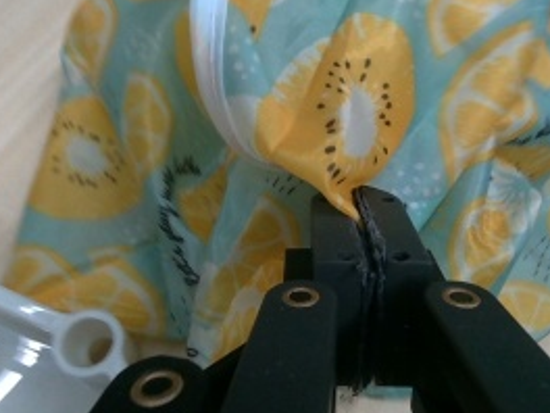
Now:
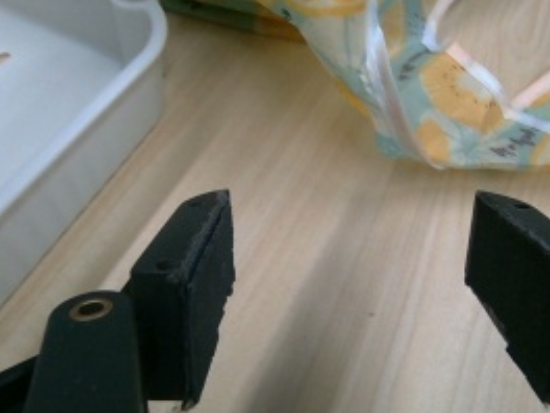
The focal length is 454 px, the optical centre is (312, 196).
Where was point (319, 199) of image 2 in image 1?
out of view
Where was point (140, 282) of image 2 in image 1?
on the gripper
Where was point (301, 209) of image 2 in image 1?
out of view
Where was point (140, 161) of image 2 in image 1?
out of view
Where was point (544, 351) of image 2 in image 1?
on the gripper
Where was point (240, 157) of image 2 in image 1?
out of view
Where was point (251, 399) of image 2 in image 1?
out of view
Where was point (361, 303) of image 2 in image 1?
out of view
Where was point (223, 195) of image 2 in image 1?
out of view
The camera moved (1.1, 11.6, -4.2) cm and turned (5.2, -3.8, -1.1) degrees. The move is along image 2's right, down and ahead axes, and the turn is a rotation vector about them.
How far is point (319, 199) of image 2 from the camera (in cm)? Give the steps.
Match in image 1: out of view, so can't triangulate
Depth by eye ≈ 17.1 cm
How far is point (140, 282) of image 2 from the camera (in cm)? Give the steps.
Match in image 1: it moves with the camera, so can't triangulate
Depth by eye ≈ 6.8 cm
